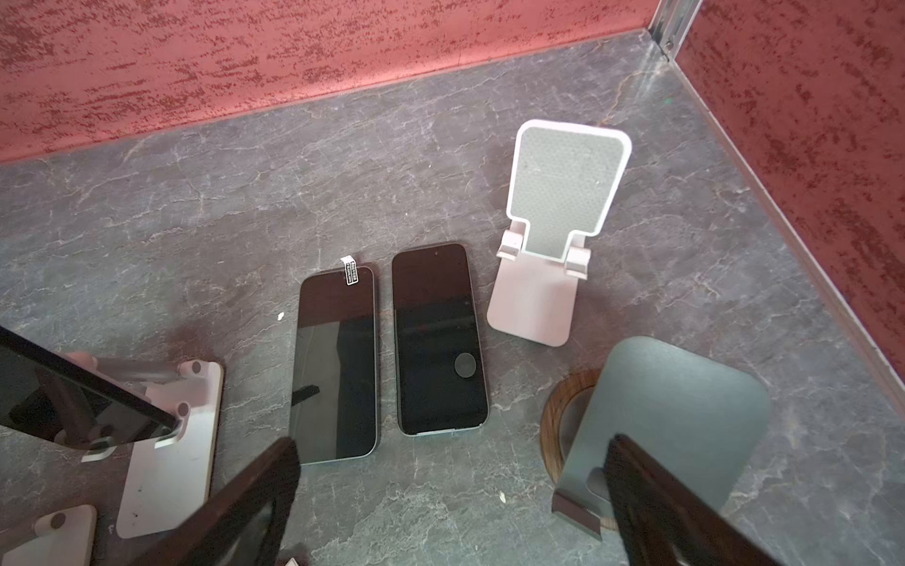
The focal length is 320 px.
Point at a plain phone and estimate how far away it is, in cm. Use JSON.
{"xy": [441, 386], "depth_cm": 24.7}
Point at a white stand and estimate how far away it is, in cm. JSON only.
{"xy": [168, 480], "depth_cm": 24.0}
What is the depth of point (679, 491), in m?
0.069
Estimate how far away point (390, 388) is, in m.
0.258
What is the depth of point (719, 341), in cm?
24.3
